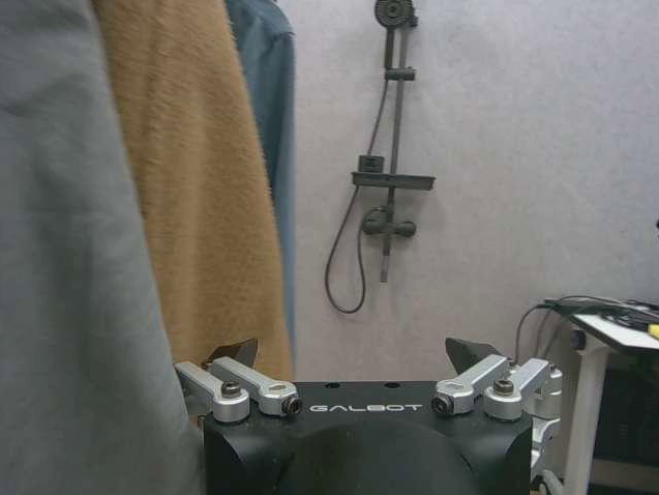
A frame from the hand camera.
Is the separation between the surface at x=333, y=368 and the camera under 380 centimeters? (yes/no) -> yes
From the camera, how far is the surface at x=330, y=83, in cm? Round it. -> 147 centimeters
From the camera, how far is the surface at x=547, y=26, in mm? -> 1355 millimeters
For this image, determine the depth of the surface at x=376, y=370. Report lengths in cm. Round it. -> 154 centimeters
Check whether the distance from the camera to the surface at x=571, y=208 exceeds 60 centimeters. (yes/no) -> yes
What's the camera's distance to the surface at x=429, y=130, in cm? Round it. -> 144 centimeters
